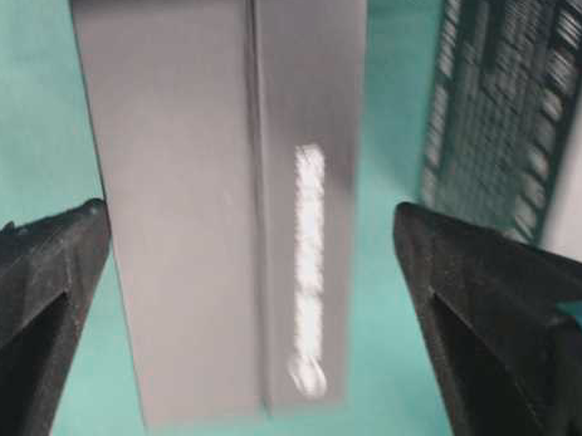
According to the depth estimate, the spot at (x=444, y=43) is 24.5 centimetres from the camera.
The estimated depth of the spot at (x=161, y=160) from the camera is 15.6 centimetres.
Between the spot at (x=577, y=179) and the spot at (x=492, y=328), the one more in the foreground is the spot at (x=492, y=328).
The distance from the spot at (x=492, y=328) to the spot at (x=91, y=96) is 8.1 centimetres.
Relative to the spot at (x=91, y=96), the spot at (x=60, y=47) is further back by 8.3 centimetres.
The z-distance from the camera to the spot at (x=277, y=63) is 14.7 centimetres.
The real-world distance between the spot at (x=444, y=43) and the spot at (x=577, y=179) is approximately 8.2 centimetres.
